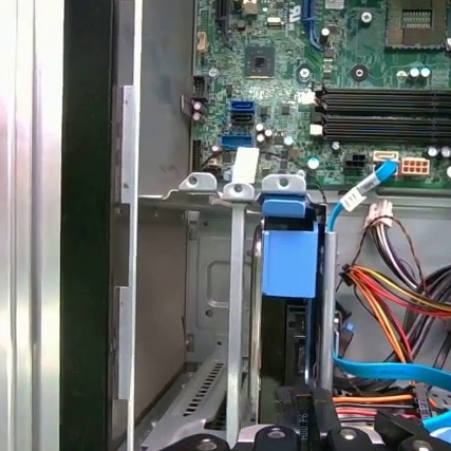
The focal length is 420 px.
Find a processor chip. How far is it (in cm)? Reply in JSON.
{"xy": [417, 12], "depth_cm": 29.8}
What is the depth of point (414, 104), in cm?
29.5
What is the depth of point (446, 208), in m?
0.31
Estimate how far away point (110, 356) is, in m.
0.16
